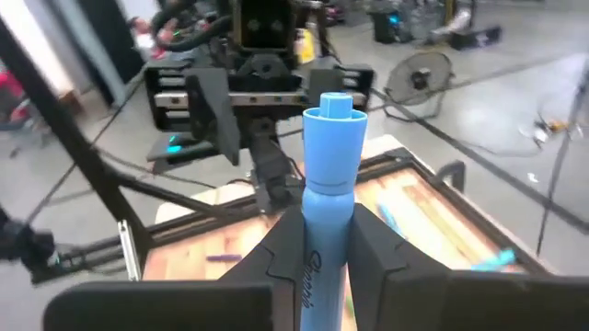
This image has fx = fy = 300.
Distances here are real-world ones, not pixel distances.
point <375, 42> to point <468, 128> straight line	3.11 m
point <375, 42> depth value	4.98 m
estimated depth of point <527, 101>	2.58 m
estimated depth of point <490, 28>	3.86 m
camera proximity point <468, 128> vs point <248, 296>	point <248, 296>
